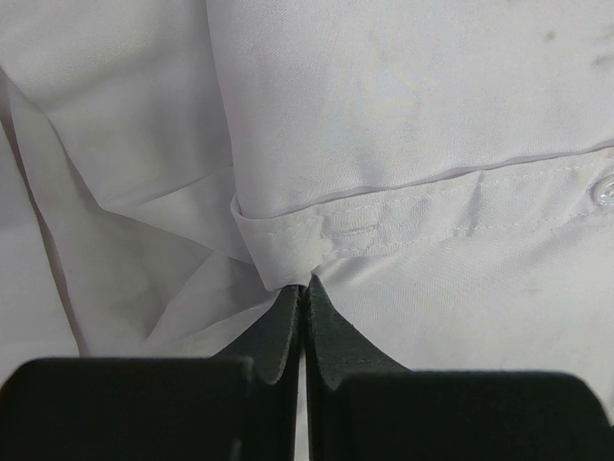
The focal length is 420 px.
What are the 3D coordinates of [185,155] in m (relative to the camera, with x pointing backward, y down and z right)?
(-0.136, -0.025, -0.040)

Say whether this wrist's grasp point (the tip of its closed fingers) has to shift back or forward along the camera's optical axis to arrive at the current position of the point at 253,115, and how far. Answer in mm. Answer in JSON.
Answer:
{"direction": "back", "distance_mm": 19}

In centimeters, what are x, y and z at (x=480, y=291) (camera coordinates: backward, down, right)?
(-18.3, 2.7, 7.7)

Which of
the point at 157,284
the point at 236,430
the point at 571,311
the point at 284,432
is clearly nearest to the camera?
the point at 236,430

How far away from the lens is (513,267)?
0.18 meters

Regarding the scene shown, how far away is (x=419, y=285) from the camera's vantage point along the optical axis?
173 millimetres

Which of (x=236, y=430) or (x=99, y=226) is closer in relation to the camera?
(x=236, y=430)

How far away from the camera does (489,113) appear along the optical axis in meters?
0.15

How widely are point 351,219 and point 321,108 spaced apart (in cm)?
4.0

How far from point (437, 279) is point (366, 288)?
3.2 centimetres

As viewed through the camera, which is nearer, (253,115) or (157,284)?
(253,115)

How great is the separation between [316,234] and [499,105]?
8.2 centimetres

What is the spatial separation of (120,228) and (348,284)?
86 mm

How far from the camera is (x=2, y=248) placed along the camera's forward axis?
13.4 cm

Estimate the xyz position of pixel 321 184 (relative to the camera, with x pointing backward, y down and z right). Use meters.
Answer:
(-0.144, -0.016, 0.005)

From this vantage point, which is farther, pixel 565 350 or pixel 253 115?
pixel 565 350

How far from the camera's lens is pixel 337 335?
0.09 meters

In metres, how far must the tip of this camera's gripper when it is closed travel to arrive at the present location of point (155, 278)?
0.05

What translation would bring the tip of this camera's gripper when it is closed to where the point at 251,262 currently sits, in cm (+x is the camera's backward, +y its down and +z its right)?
(-0.5, -0.9, -2.0)

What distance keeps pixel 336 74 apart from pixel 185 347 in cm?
11.3

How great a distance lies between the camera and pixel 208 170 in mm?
139

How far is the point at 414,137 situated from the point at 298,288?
0.223ft

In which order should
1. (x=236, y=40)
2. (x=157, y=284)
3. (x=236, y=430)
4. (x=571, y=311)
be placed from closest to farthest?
(x=236, y=430)
(x=236, y=40)
(x=157, y=284)
(x=571, y=311)

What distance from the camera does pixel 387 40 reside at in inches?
5.29

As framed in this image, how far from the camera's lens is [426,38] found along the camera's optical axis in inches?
5.41

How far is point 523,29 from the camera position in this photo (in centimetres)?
14.5

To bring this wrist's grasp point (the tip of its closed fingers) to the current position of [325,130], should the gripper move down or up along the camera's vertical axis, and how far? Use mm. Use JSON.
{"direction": "up", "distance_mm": 53}
